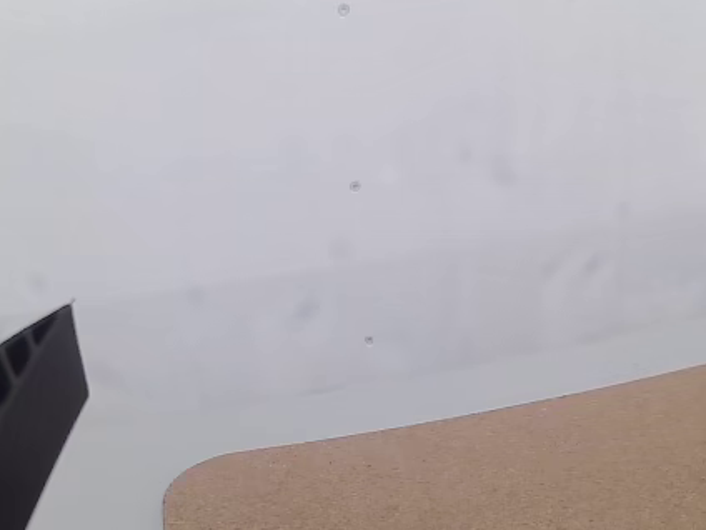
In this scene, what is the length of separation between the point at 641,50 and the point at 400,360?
349 millimetres

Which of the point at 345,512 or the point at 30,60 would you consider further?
the point at 30,60

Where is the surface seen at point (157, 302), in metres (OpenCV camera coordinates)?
(-0.166, 0.032, 0.764)

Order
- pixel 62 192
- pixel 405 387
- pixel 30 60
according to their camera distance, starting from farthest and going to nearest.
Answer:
pixel 62 192, pixel 30 60, pixel 405 387

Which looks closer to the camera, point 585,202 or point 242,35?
point 242,35

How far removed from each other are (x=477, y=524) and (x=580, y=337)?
18.82 inches

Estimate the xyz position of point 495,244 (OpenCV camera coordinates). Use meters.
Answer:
(0.123, -0.018, 0.793)

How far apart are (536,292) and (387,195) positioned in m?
0.17

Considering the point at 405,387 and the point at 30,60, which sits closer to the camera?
the point at 405,387

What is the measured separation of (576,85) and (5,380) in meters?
0.69

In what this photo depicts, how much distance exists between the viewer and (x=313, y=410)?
0.50 meters

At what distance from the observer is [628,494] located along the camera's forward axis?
1.346 feet

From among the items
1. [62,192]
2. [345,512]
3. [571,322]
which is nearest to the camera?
[345,512]

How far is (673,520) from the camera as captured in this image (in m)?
0.39

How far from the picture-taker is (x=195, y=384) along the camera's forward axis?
805mm

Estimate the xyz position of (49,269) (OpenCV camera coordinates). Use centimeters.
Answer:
(-25.7, 0.5, 73.4)

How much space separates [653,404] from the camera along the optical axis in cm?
47.0

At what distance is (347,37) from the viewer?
69.0 centimetres

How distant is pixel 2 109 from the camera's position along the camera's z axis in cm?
66.6

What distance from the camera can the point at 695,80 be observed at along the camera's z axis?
0.75 meters

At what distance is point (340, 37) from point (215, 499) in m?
0.39

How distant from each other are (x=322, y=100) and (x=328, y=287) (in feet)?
0.54

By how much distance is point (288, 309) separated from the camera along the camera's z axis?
788 mm
